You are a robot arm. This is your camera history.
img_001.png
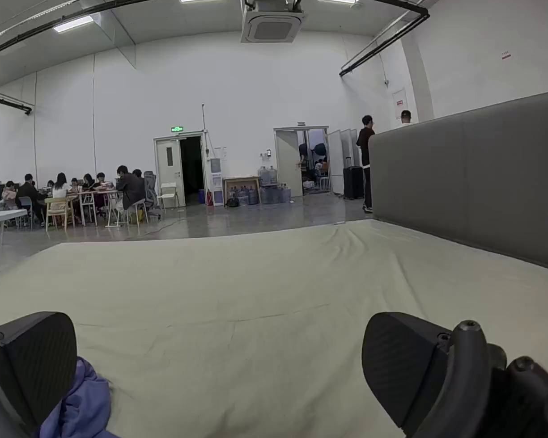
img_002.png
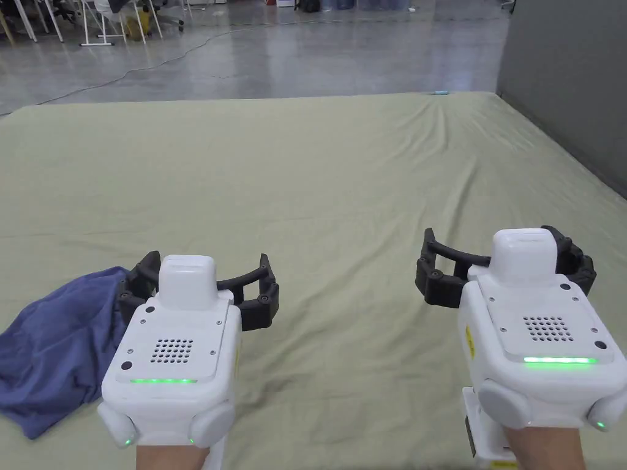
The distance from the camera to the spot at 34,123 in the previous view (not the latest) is 5.3 meters.
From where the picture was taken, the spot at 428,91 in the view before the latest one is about 6.6 meters away.
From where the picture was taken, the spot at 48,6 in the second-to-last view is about 2.6 meters away.
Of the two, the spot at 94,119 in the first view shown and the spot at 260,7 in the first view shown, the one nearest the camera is the spot at 260,7 in the first view shown.
